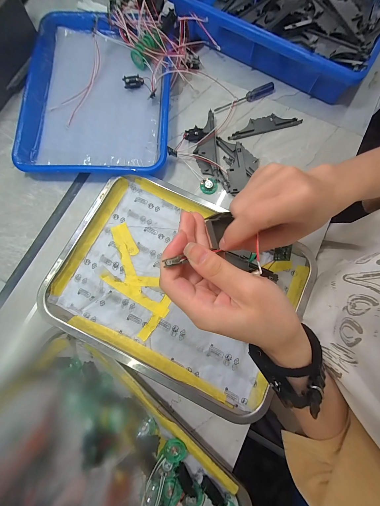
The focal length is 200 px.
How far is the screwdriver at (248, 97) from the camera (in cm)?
37.4
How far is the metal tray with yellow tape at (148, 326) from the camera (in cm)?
30.8
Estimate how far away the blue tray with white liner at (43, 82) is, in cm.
36.6
